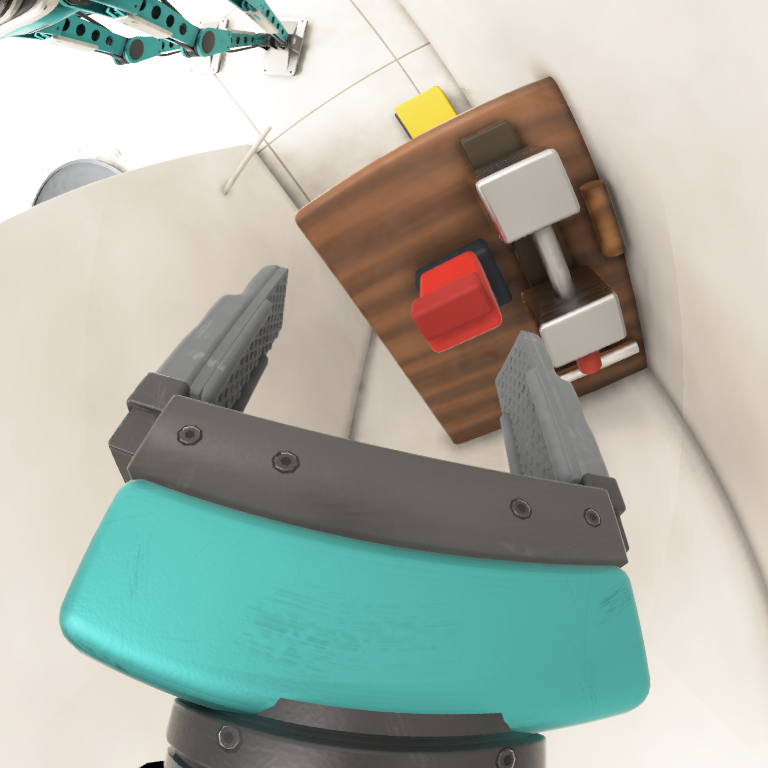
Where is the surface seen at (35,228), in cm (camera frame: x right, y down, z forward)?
(-50.7, -22.6, 35.6)

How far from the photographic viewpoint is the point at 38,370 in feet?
1.090

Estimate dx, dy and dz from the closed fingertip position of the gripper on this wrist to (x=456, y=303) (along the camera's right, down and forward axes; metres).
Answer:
(0.054, -0.043, 0.155)

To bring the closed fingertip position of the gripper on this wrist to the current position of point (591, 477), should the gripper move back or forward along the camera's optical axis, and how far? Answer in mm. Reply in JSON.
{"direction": "back", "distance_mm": 64}

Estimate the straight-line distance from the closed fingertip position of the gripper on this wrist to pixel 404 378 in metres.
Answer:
0.850

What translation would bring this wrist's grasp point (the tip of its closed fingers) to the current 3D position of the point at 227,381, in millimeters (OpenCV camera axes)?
(-46, 22, -61)

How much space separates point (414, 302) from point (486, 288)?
6.6 centimetres

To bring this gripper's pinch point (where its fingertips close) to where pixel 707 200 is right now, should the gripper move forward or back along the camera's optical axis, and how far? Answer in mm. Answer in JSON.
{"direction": "forward", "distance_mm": 44}

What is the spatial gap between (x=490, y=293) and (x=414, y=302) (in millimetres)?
68

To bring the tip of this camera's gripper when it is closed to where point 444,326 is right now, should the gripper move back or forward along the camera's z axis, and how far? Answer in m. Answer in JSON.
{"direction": "forward", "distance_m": 0.169}

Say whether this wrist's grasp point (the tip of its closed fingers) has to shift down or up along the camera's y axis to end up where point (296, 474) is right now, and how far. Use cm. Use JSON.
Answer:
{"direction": "down", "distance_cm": 3.8}

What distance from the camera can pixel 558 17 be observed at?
0.216 m

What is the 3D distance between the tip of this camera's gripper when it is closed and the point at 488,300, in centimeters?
17.8

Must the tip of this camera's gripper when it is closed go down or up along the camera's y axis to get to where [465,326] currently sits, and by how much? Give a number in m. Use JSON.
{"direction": "up", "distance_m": 0.027}

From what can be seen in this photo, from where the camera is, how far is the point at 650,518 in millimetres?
397

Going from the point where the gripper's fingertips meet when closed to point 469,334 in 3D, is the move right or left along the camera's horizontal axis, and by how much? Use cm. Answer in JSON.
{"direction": "right", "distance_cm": 7.0}

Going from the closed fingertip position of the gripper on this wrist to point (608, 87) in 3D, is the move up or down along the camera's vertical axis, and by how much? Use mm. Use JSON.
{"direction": "up", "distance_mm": 254}

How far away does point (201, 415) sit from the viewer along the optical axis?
0.064m

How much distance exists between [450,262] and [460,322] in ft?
0.415

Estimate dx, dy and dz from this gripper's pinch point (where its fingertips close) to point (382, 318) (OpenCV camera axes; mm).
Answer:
(-9, -75, 413)
